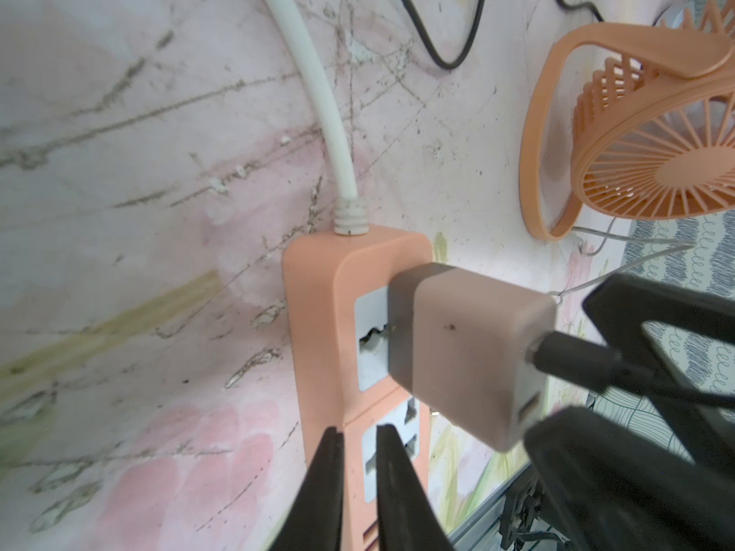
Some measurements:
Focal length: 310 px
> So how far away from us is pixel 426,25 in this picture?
Roughly 13.7 cm.
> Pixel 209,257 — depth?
Roughly 9.6 cm.
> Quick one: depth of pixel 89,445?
Roughly 8.5 cm.
